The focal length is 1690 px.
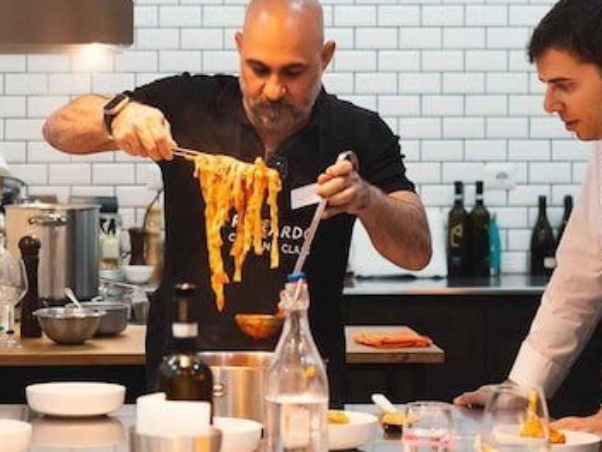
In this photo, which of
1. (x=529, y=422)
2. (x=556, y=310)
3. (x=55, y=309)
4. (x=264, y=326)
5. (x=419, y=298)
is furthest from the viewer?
(x=419, y=298)

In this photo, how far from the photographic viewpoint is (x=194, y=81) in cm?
426

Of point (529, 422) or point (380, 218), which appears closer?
point (529, 422)

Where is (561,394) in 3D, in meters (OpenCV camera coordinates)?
(0.99, 0.64, 6.58)

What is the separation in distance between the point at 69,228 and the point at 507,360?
209cm

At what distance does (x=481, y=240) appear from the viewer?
24.3ft

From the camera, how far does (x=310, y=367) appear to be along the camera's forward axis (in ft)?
9.45

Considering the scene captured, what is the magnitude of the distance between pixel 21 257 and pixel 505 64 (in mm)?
2855

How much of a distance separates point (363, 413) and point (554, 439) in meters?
0.55

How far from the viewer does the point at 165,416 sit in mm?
2541

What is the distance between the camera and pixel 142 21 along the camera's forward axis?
24.2 ft

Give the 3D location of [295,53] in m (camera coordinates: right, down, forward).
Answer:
(-0.01, -0.40, 3.94)

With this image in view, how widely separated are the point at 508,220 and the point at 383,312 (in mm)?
1002

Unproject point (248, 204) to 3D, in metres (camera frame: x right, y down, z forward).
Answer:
(-0.12, -0.05, 3.97)

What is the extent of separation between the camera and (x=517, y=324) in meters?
6.92

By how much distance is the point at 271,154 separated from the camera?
412 cm

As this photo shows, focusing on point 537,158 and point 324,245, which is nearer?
point 324,245

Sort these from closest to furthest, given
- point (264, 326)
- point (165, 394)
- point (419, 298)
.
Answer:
1. point (165, 394)
2. point (264, 326)
3. point (419, 298)

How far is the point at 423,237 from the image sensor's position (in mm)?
4087

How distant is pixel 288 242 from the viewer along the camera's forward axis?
4050 millimetres

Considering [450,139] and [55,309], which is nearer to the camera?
[55,309]

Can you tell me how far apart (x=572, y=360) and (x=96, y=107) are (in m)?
1.38

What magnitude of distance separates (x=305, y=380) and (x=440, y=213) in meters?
4.73
